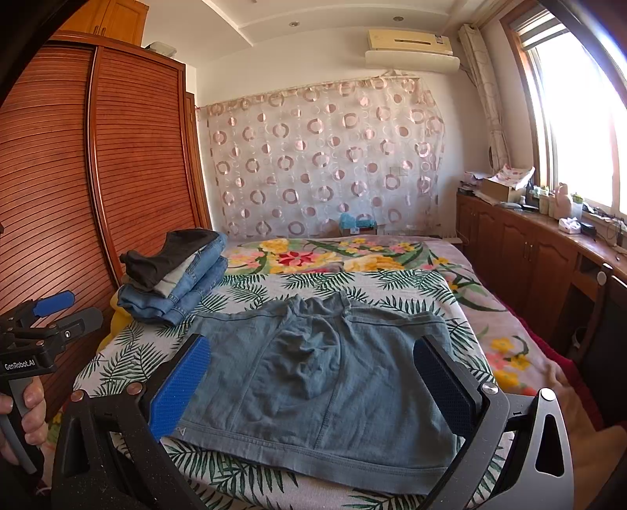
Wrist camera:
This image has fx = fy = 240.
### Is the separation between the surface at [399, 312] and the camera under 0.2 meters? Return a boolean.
False

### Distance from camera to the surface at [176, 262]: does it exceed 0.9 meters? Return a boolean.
False

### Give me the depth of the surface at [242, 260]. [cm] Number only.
122.7

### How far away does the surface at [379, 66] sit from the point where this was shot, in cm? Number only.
158.9

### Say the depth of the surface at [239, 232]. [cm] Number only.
246.9

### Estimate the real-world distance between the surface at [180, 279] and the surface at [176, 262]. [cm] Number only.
2.9

